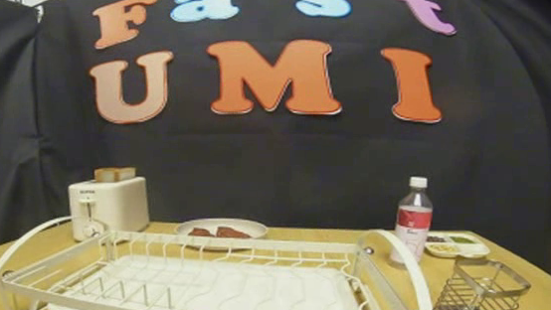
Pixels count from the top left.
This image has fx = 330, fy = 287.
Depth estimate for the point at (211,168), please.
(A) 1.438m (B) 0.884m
(B)
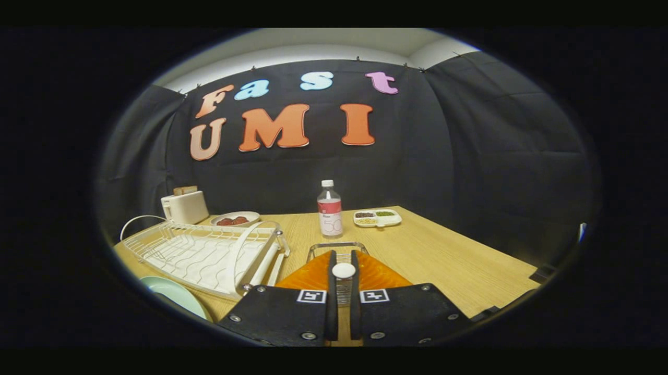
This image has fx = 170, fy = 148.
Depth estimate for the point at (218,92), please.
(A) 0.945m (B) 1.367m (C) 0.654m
(C)
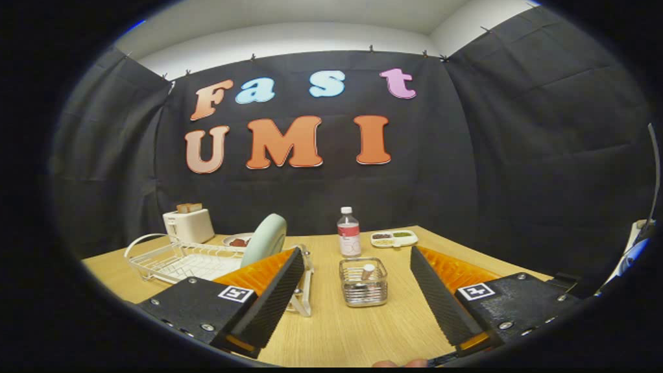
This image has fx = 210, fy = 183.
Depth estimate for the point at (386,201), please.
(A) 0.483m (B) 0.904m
(B)
